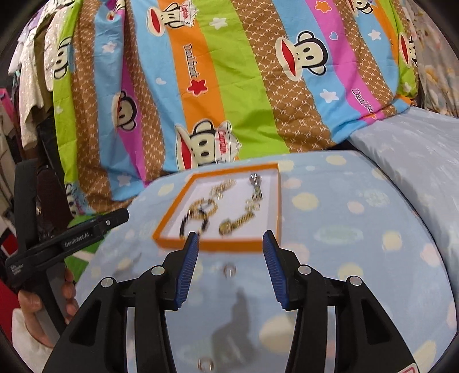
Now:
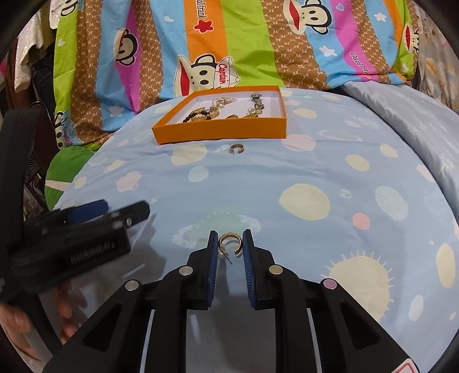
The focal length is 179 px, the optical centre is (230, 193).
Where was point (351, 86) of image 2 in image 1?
[357, 139]
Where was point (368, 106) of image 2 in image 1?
[377, 165]
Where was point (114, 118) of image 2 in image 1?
[123, 187]
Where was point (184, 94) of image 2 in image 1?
[186, 167]
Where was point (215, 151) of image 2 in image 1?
[210, 270]
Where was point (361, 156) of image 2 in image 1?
[356, 264]
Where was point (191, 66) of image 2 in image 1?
[190, 137]
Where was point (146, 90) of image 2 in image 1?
[150, 159]
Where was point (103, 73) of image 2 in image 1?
[105, 144]
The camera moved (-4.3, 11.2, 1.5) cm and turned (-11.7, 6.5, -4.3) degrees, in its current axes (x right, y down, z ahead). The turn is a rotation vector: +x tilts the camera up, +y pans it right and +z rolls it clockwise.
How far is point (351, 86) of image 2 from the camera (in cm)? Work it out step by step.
Same point in image 1: (357, 139)
Lens distortion: too large to triangulate
Estimated depth ≈ 34.9 cm
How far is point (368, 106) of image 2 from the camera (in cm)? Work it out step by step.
Same point in image 1: (377, 165)
Lens distortion: too large to triangulate
Estimated depth ≈ 30.7 cm
